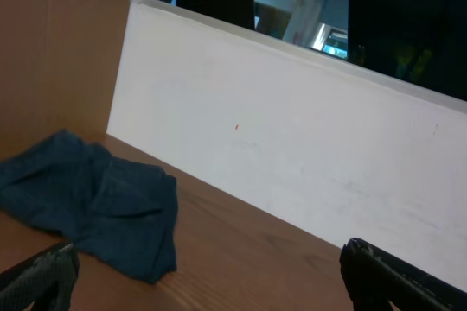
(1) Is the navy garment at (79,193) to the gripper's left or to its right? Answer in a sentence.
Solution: Horizontally, the navy garment is offset from the gripper to the left.
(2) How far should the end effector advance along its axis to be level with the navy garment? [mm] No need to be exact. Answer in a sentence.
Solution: The approach depth from the fingertips to the navy garment is about 320 millimetres.
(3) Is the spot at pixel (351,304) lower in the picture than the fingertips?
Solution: Yes.
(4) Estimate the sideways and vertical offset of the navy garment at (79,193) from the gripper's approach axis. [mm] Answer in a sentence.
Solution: The sideways and vertical offset from the gripper's axis to the navy garment at (79,193) is 220 millimetres to the left and 189 millimetres down.
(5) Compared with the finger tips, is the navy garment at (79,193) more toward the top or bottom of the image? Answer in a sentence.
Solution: The navy garment at (79,193) is closer to the top edge than the finger tips.
